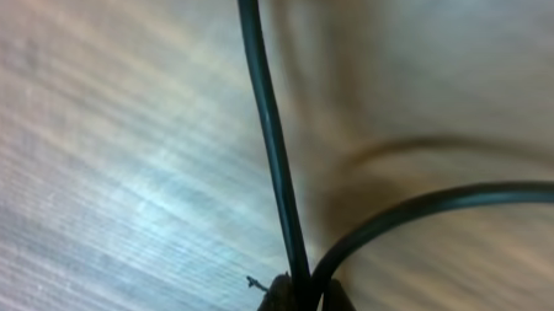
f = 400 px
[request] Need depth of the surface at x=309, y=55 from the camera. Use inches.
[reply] Around 3.5 in.
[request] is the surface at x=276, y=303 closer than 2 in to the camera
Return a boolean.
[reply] False
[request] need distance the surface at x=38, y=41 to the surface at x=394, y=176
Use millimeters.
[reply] Around 90 mm, point to point.
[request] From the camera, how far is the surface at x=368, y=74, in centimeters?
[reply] 8.9 cm.
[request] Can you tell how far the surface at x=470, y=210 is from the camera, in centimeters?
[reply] I'd estimate 9.9 cm.
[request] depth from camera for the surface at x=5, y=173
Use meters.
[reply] 0.113 m or so.
